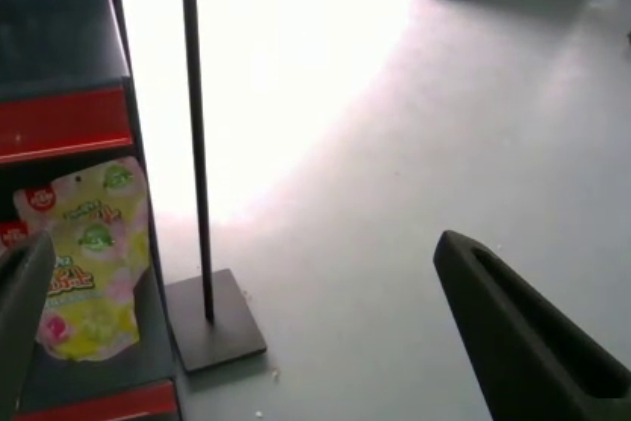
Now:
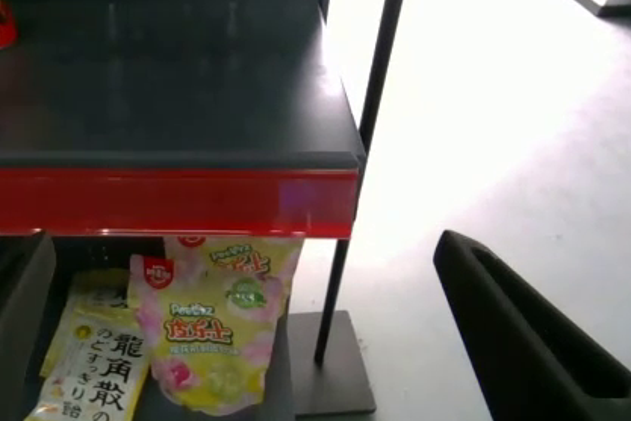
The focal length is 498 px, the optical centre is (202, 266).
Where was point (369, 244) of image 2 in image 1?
[241, 207]
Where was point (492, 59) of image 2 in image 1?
[323, 29]
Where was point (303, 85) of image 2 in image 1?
[84, 33]
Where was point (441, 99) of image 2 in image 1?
[284, 69]
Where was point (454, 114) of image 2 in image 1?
[298, 81]
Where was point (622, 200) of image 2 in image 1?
[441, 135]
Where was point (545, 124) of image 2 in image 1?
[374, 80]
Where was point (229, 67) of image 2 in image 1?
[22, 28]
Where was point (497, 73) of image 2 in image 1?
[328, 41]
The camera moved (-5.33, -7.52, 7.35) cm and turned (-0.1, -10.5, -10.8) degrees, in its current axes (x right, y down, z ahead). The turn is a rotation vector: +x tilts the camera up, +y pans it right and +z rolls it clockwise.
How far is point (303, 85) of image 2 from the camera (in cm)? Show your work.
Match in image 1: (84, 33)
Lens distortion: small
Without the rotation = (84, 33) rotated by (0.1, 10.5, 10.8) degrees = (221, 27)
Parallax in x = 221 - 303 = -82 px
Pixels from centre = 221 - 202 = 19 px
Depth = (focal length * move right - pixels from centre * move ahead) / parallax = (498 * (-5.33) - 19 * 7.35) / (-82) = (-2654.34 - 139.65) / (-82) = -2793.99 / (-82) = 34.1 cm
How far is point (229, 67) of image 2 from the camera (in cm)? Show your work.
Match in image 1: (22, 28)
Lens distortion: small
Without the rotation = (22, 28) rotated by (0.1, 10.5, 10.8) degrees = (164, 16)
Parallax in x = 164 - 229 = -65 px
Pixels from centre = 164 - 202 = -38 px
Depth = (focal length * move right - pixels from centre * move ahead) / parallax = (498 * (-5.33) - (-38) * 7.35) / (-65) = (-2654.34 - (-279.3)) / (-65) = -2375.04 / (-65) = 36.5 cm
